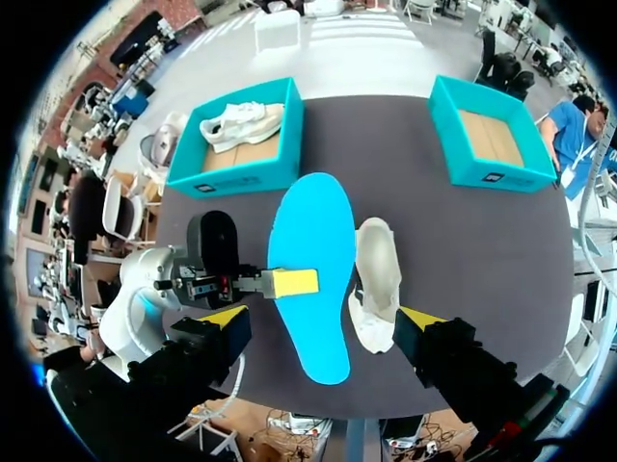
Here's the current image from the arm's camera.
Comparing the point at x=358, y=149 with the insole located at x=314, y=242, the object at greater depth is the point at x=358, y=149.
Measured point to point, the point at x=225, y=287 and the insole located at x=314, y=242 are 10.4cm apart.
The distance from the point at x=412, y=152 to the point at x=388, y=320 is 42.7cm.
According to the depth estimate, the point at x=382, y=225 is 34.9cm from the camera.
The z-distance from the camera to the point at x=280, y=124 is 52.6cm.
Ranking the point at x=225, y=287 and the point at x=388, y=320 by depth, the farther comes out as the point at x=388, y=320.
